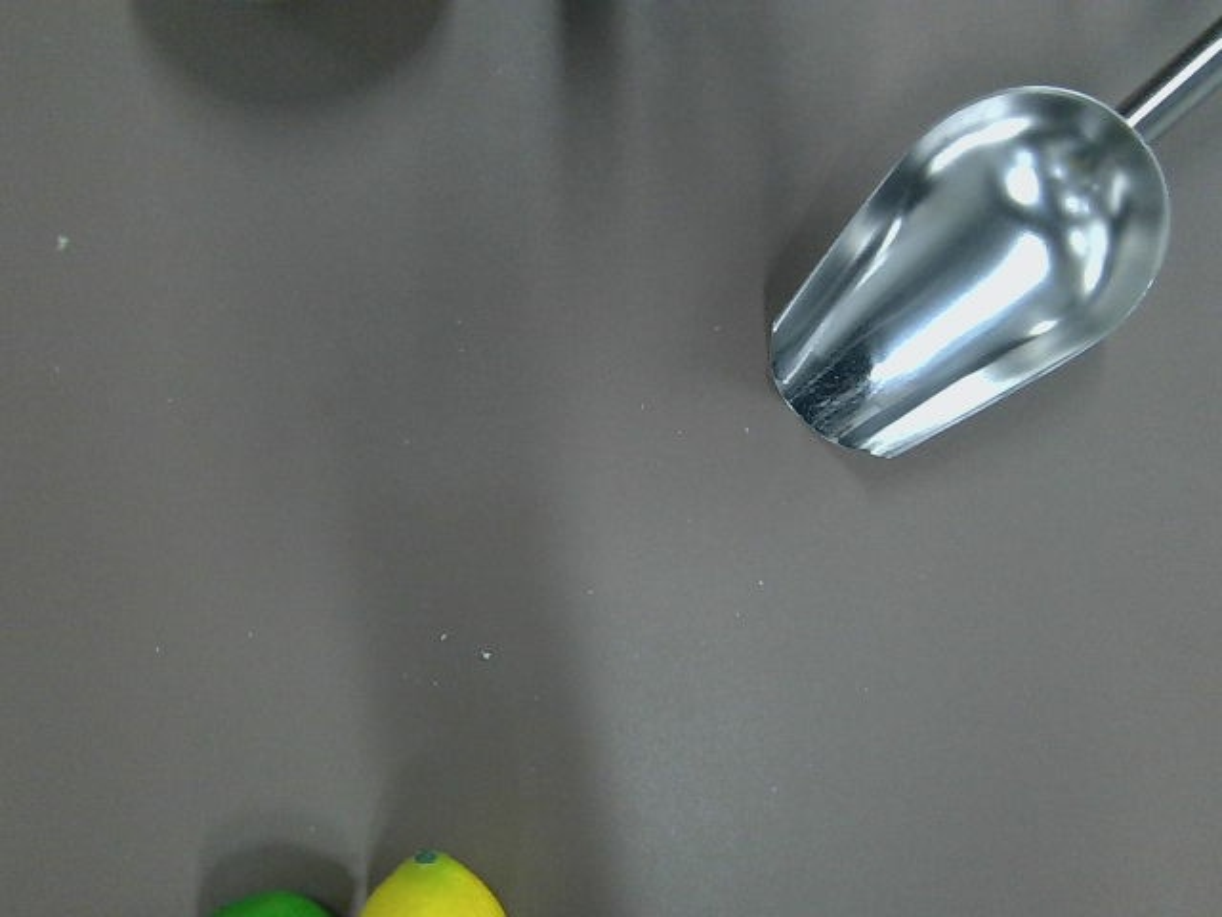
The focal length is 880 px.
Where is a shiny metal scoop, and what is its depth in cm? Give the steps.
Pixel: (976, 266)
Endpoints: (949, 114), (1081, 353)
Apparent span = sqrt((1081 - 949)^2 + (353 - 114)^2) = 273 px
Physical span ≈ 10.1 cm
Depth = focal length * physical span / apparent span = 880 * 10.1 / 273 = 32.6 cm
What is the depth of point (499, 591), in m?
0.366
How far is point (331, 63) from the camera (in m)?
0.358
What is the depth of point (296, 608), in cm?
37.1
